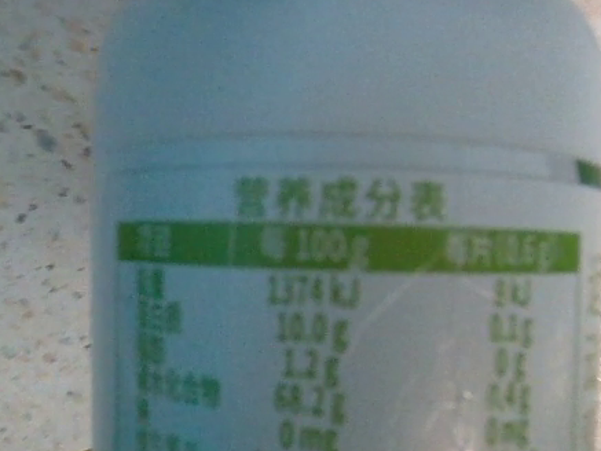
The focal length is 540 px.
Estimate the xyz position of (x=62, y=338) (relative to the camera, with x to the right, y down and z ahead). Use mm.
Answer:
(-67, 32, 151)

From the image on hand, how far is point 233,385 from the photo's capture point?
0.04m

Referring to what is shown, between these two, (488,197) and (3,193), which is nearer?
(488,197)

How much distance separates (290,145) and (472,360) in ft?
0.08

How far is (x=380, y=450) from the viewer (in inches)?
1.66

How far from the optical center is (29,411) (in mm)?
164

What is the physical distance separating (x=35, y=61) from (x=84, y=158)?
0.02 meters

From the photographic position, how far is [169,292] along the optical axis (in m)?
0.05

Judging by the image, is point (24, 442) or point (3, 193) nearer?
point (3, 193)

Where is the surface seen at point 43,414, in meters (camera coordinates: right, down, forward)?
(-0.079, 0.058, 0.164)

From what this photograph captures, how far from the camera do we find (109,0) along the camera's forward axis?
0.367ft

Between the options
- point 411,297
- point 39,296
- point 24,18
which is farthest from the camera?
point 39,296

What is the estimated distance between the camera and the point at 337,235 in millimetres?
44

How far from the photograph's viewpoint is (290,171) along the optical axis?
0.146 ft

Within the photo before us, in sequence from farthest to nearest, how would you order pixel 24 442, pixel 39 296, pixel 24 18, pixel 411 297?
pixel 24 442 > pixel 39 296 > pixel 24 18 > pixel 411 297

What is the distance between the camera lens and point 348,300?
43mm

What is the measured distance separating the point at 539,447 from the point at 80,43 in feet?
0.37

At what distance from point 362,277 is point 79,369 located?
13.7 centimetres

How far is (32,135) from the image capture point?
0.12 meters

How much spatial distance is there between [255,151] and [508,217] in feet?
0.07

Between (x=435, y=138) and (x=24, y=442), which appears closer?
(x=435, y=138)

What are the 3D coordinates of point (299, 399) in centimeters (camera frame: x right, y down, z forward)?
(0.0, 1.4, 4.3)
